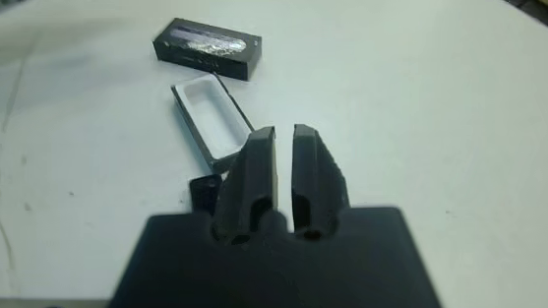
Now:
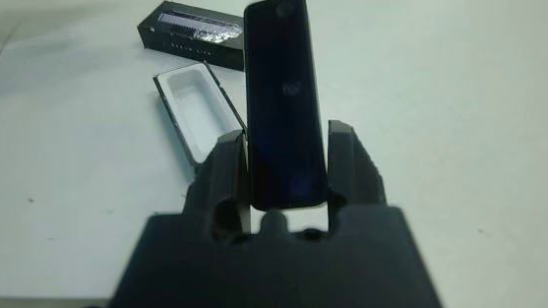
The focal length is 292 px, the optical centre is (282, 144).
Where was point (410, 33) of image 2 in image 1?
[393, 48]
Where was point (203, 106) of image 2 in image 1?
[215, 113]
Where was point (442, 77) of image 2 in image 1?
[420, 87]
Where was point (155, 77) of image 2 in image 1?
[173, 86]
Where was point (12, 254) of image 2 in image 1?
[56, 240]
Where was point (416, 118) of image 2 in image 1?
[398, 122]
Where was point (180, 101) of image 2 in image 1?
[195, 108]
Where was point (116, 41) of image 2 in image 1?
[132, 55]
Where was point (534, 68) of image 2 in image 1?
[500, 78]
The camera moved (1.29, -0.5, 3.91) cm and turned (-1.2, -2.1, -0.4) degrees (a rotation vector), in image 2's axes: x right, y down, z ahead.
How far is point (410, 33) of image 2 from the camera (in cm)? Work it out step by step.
Same point in image 1: (393, 48)
Lens distortion: small
With the camera's turn undone = (393, 48) rotated by (1.2, 2.1, 0.4) degrees = (407, 41)
Disparity in y = 41 − 33 = 8 px, too small to triangulate
Estimated depth ≈ 34.7 cm
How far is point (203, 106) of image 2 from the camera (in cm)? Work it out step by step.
Same point in image 1: (215, 113)
Lens distortion: small
With the camera's turn undone = (215, 113) rotated by (1.2, 2.1, 0.4) degrees = (226, 107)
Disparity in x = 226 − 203 = 23 px
Pixels from centre = 226 − 282 = -56 px
Depth = (focal length × move right − pixels from centre × move ahead) / disparity = (292 × 1.29 − (-56) × 3.91) / 23 = (376.68 − (-218.96)) / 23 = 595.64 / 23 = 25.9 cm
